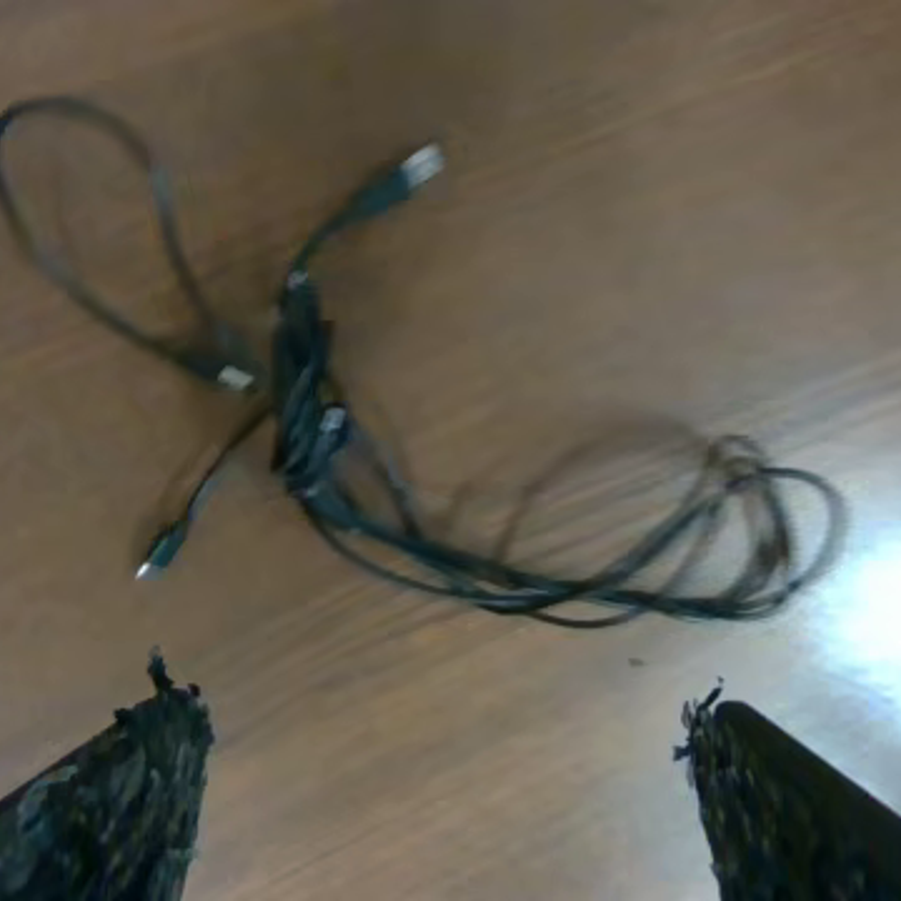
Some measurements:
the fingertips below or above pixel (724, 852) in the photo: above
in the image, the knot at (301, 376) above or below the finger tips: above
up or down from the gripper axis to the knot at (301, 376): down
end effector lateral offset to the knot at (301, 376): left: 7.1 centimetres
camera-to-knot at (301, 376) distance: 34.5 centimetres
